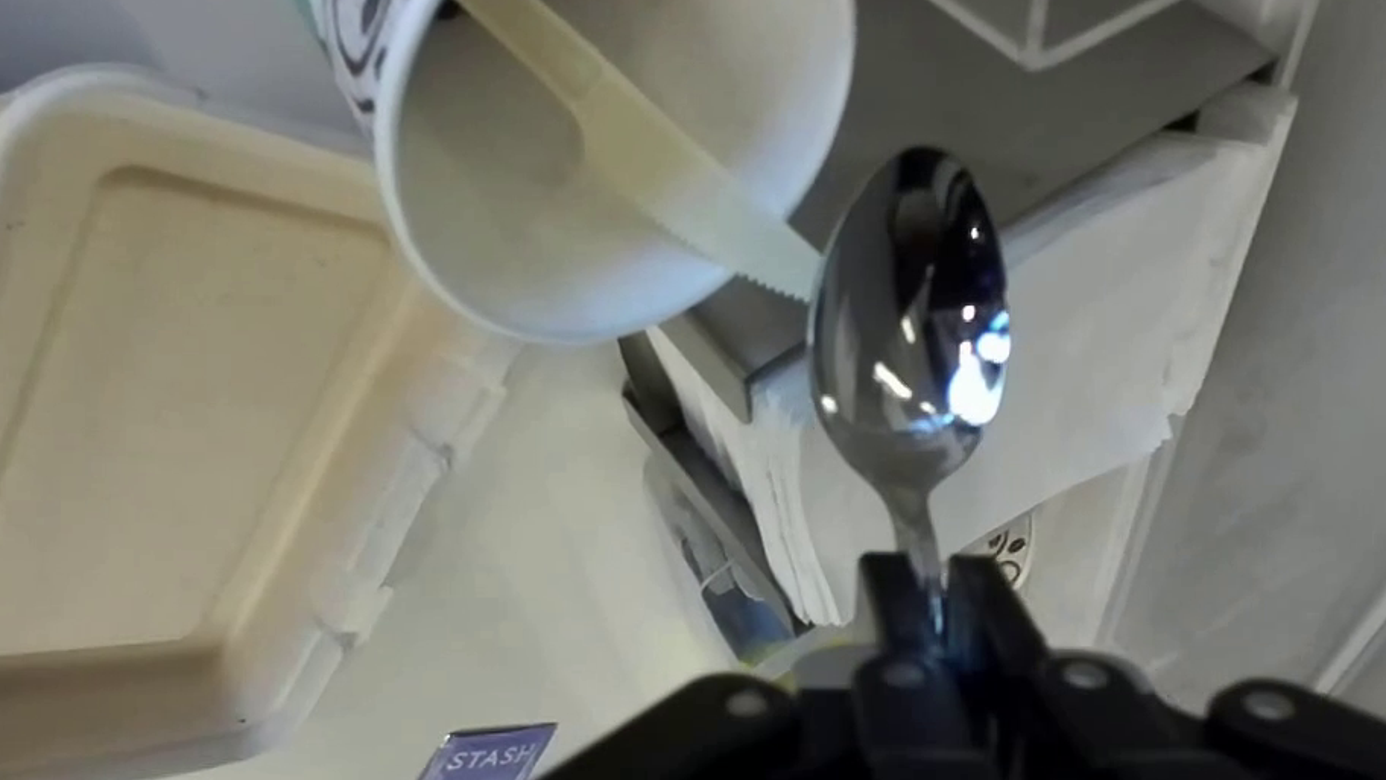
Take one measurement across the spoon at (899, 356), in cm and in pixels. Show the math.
Real span ~ 3.3 cm
Opposite edges: (806, 350), (1006, 363)
Span in pixels = sqrt((1006 - 806)**2 + (363 - 350)**2) = 200 px
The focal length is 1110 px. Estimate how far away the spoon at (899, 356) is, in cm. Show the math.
Distance from the camera = focal length * real span / span in pixels = 1110 * 3.3 / 200 = 18.3 cm
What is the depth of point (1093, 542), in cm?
52.0
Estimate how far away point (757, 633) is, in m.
0.469
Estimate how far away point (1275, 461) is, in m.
0.414
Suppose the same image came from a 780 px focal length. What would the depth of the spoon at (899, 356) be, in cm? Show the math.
Distance from the camera = focal length * real span / span in pixels = 780 * 3.3 / 200 = 12.9 cm
